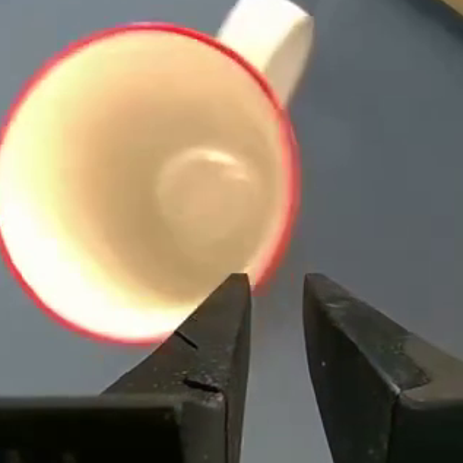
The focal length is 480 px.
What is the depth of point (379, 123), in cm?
23.2
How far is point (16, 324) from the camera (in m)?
0.253
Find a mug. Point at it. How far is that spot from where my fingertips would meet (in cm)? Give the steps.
Where the fingertips would meet: pixel (287, 302), depth ≈ 10.9 cm
Mug: pixel (142, 177), depth ≈ 17.6 cm
Ahead = object depth - fingertip depth = 17.6 - 10.9 = 6.7 cm
Right of the fingertips ≈ -4.7 cm
Down from the fingertips ≈ -3.5 cm
Distance = √(ahead² + right² + down²) = √(6.7² + (-4.7)² + (-3.5)²) = 8.9 cm
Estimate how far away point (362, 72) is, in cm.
23.5
